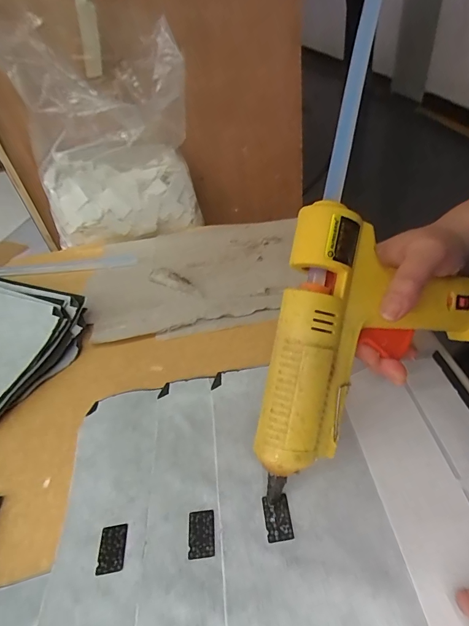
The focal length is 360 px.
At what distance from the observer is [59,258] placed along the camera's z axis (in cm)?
50.5

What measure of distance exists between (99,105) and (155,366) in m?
0.27

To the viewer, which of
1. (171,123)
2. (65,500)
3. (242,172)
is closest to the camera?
(65,500)

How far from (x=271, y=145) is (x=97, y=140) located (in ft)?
0.80

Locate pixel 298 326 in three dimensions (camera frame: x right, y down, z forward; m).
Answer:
(0.038, 0.009, 0.212)

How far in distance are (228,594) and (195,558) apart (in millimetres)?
28

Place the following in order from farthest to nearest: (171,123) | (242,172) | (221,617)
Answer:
(242,172) → (171,123) → (221,617)

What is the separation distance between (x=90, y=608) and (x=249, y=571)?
0.298 feet

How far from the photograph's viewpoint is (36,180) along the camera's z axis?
0.54 meters

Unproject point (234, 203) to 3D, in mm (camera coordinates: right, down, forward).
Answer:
(3, -169, 598)

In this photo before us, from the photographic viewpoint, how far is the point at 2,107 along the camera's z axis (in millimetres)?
477

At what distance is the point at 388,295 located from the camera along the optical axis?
0.23 metres

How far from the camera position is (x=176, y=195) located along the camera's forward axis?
505 millimetres

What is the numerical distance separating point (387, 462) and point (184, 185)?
0.42 m

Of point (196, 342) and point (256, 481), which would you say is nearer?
point (256, 481)

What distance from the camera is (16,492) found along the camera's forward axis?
0.854 feet

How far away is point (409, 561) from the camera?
0.596 feet

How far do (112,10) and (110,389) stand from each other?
39.4cm

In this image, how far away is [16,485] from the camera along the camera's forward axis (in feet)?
0.87

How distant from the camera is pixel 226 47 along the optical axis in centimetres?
45.7

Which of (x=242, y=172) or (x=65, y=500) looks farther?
(x=242, y=172)

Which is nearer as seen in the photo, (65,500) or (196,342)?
(65,500)

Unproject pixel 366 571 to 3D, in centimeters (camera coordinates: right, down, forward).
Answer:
(7.4, 14.5, 18.4)
